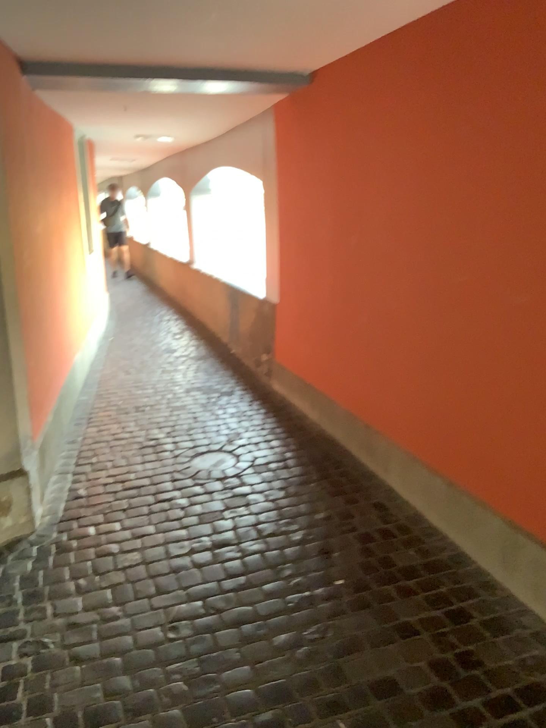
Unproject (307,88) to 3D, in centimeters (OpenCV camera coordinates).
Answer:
(19, -159, 355)

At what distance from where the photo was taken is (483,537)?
2363mm

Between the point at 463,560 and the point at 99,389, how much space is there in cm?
294

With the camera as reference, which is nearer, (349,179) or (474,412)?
(474,412)

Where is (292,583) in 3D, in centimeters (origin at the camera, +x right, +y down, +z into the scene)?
(7, 83, 230)

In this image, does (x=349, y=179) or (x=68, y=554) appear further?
(x=349, y=179)

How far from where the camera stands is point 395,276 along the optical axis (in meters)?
2.85

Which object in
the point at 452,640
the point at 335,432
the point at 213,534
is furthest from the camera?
the point at 335,432

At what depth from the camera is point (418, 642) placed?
1997mm

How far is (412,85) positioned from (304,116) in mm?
1221

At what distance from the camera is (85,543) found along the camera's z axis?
256 centimetres

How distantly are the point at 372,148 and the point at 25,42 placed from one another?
163cm

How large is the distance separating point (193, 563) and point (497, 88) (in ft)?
6.81

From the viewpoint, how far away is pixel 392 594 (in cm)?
223

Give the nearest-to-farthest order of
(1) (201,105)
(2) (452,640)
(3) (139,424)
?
1. (2) (452,640)
2. (3) (139,424)
3. (1) (201,105)

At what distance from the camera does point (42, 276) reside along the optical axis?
3121 millimetres

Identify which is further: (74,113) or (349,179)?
(74,113)

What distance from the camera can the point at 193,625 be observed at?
209cm

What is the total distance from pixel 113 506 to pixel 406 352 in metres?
1.54

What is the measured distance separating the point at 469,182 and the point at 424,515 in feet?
4.68

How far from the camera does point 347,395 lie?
11.5 ft

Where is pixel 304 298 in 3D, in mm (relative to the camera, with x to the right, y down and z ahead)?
(196, -412, 3975)

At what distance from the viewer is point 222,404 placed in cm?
418
